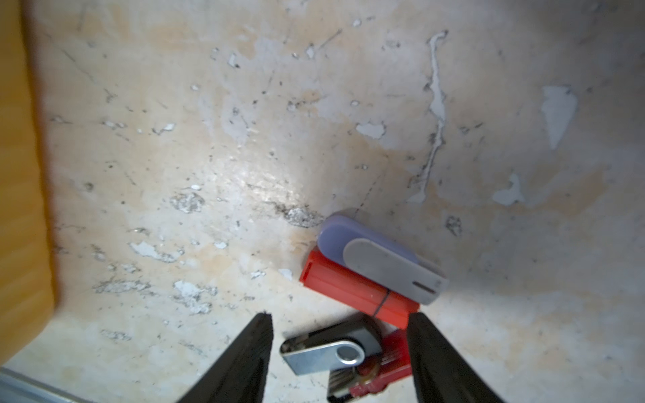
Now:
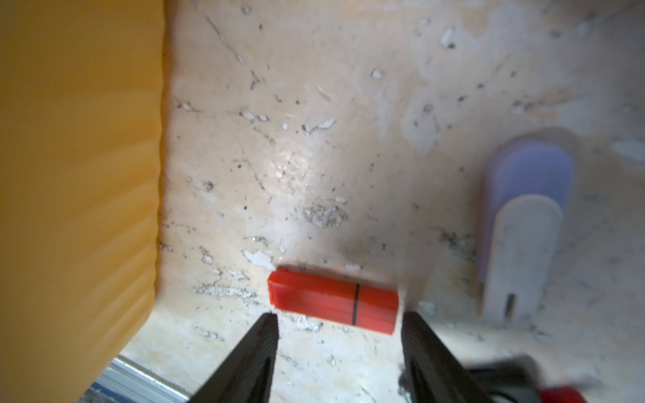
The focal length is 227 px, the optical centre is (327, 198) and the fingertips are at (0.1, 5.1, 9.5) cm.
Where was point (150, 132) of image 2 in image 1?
[19, 139]
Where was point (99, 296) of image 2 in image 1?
out of view
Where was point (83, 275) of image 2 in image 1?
out of view
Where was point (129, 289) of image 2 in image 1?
[7, 289]
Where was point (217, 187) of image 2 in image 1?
[96, 186]
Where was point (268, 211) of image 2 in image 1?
[142, 203]
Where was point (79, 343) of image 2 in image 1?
out of view
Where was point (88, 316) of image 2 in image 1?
out of view
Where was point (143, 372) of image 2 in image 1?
[58, 395]
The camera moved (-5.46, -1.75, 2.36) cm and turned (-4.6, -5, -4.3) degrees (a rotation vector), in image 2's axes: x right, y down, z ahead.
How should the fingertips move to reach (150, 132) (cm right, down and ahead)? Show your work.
Same point in image 1: (19, 139)
Lens distortion: small
Corrected for the turn = (19, 139) rotated by (4.6, 5, 4.3) degrees = (68, 106)
Shift in x = 68 - 150 = -82 px
Pixels from centre = 68 - 327 = -259 px
Depth = (focal length * move right - pixels from centre * move ahead) / shift = (227 * (-5.46) - (-259) * 2.36) / (-82) = (-1239.42 - (-611.24)) / (-82) = -628.18 / (-82) = 7.7 cm
Right of the camera = (x - centre x) * depth / focal length = (150 - 327) * 7.7 / 227 = -6.0 cm
Down from the camera = (y - centre y) * depth / focal length = (132 - 198) * 7.7 / 227 = -2.2 cm
Offset = (right, down, depth) - fingertips = (-6.0, -2.2, 7.7) - (0.1, 5.1, 9.5) = (-6.1, -7.3, -1.8) cm
Would closing now pinch that exact spot? no
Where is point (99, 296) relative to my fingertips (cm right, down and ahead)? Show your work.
Same point in image 1: out of view, so can't triangulate
Depth by eye ≈ 8.6 cm
Right of the camera ≈ -8.7 cm
Down from the camera ≈ 3.5 cm
Offset = (right, down, depth) - fingertips = (-8.7, 3.5, 8.6) - (0.1, 5.1, 9.5) = (-8.8, -1.6, -0.9) cm
Would closing now pinch that exact spot? no
